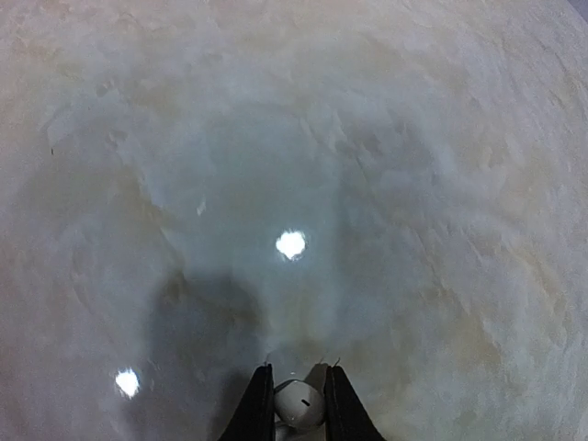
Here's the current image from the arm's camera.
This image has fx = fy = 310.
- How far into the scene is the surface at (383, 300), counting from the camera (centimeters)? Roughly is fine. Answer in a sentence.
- The surface at (383, 300) appears at a camera distance of 11 centimetres.
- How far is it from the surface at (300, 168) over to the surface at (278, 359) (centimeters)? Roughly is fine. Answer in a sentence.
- A straight line from the surface at (300, 168) to the surface at (278, 359) would be 7 centimetres long.
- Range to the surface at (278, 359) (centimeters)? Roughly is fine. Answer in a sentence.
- The z-distance from the camera to the surface at (278, 359) is 10 centimetres.
